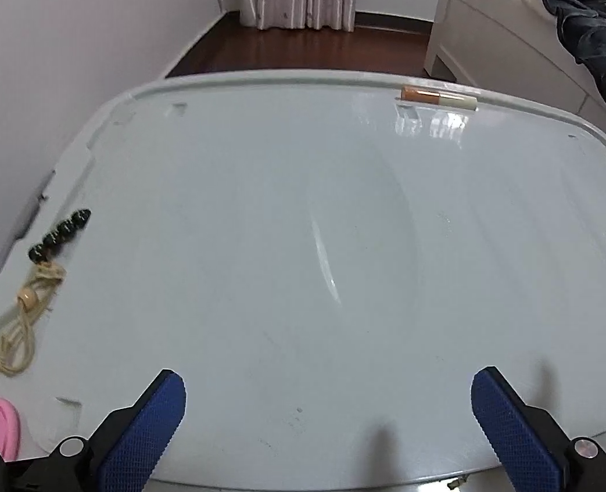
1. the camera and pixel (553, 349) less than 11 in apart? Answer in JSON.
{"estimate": true}
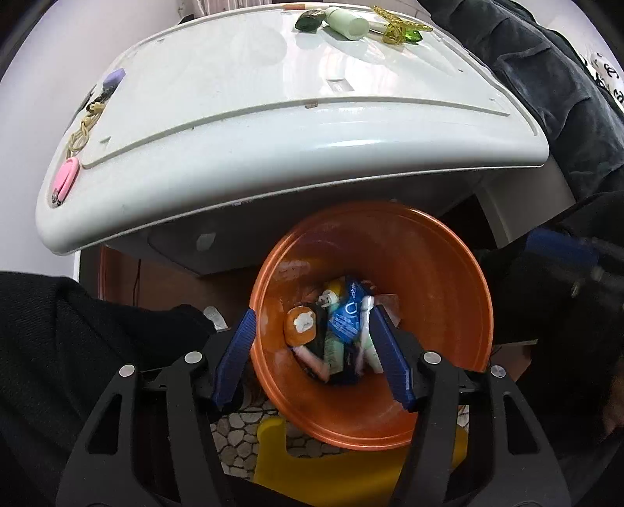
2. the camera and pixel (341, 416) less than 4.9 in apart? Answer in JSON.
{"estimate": false}
